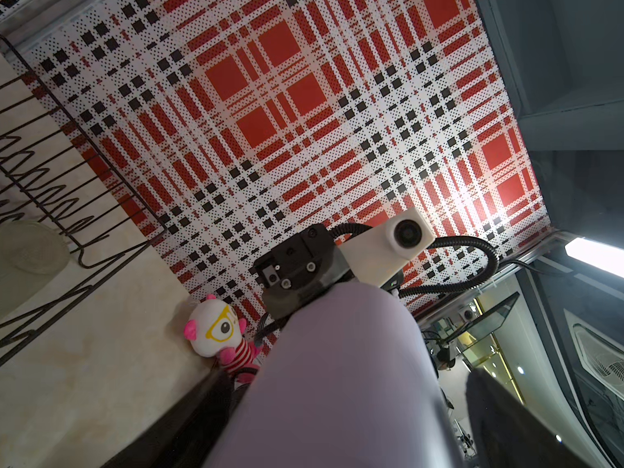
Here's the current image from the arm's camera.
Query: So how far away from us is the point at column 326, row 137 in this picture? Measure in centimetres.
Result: around 67.9 cm
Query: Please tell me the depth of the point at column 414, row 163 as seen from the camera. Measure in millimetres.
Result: around 690 mm
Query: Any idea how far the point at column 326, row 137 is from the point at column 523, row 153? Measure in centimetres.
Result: around 53.6 cm
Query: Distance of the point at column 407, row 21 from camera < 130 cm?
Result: yep
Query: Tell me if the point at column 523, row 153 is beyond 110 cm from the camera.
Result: nope
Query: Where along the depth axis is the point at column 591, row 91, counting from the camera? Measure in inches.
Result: around 57.2 in
